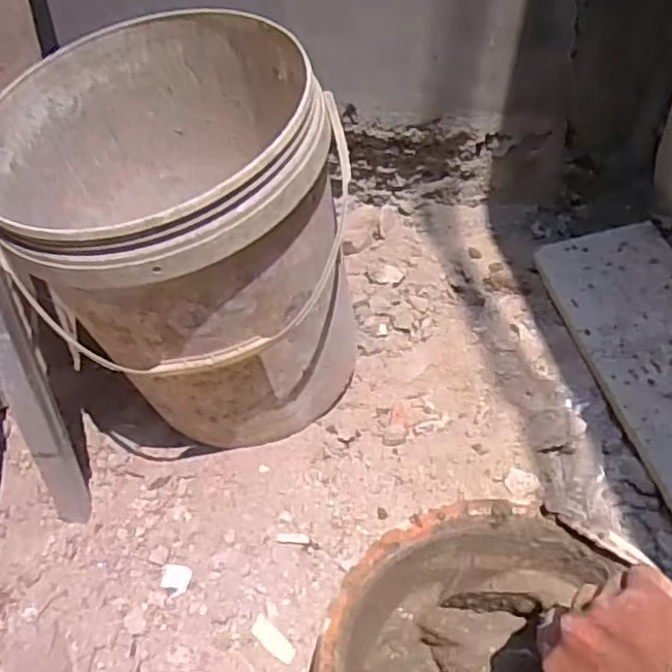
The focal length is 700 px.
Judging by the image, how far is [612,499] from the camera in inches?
29.42

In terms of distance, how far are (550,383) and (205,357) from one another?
16.32 inches

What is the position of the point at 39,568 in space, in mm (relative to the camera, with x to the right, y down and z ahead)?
(-304, 239, 724)

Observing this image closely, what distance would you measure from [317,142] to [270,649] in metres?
0.444

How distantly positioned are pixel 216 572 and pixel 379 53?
651mm

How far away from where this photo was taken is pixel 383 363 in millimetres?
896

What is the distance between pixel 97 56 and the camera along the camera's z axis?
700mm

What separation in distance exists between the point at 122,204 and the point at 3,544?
15.20 inches

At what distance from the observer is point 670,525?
2.352ft

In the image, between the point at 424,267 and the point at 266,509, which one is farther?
the point at 424,267

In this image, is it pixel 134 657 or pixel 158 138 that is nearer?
pixel 134 657

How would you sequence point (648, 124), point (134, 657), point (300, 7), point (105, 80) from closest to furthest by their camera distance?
1. point (134, 657)
2. point (105, 80)
3. point (300, 7)
4. point (648, 124)

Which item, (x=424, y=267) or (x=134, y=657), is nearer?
(x=134, y=657)

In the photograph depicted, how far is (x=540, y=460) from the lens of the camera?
758mm

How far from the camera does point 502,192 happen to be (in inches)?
41.14

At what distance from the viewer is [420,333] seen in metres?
0.919

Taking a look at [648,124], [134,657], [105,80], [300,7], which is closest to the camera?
[134,657]

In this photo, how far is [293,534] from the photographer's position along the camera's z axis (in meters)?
0.711

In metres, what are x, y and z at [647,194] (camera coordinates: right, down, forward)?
(0.453, -0.205, 1.018)

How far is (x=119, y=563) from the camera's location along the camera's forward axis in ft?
2.339

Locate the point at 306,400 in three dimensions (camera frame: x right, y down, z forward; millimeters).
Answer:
(-32, 70, 763)

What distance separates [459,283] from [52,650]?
64.9cm

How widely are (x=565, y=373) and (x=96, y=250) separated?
1.901 ft
